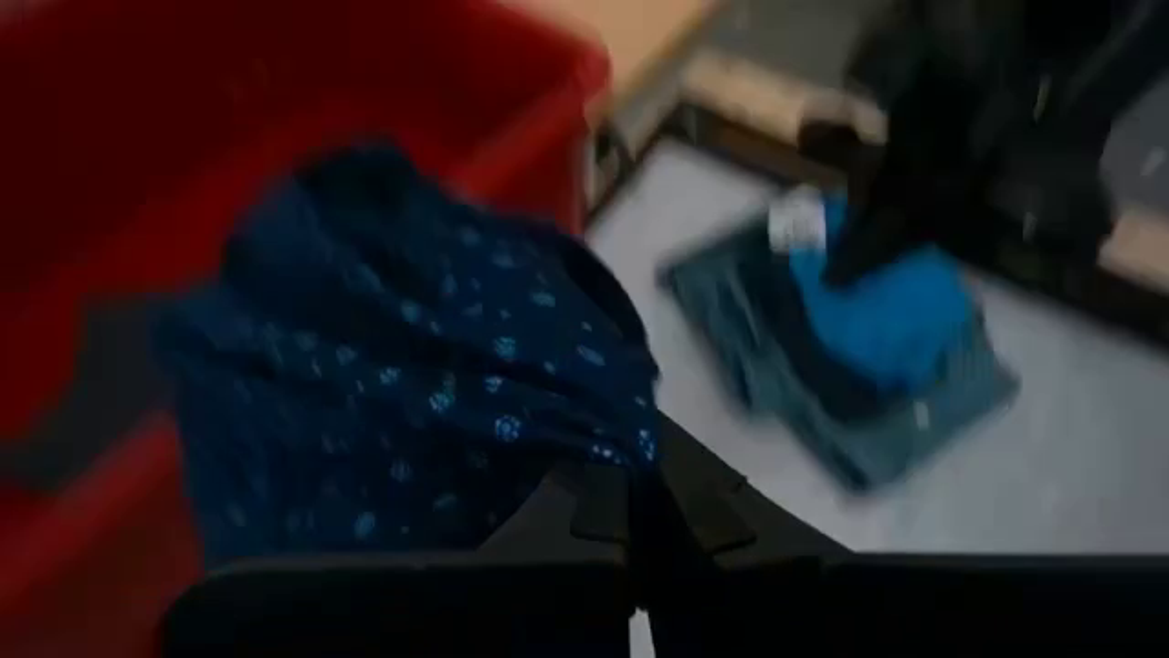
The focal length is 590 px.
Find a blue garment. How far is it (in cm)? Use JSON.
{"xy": [890, 322], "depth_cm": 56.5}
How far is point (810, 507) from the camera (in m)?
0.51
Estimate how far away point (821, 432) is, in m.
0.54
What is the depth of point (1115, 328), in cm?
61.0
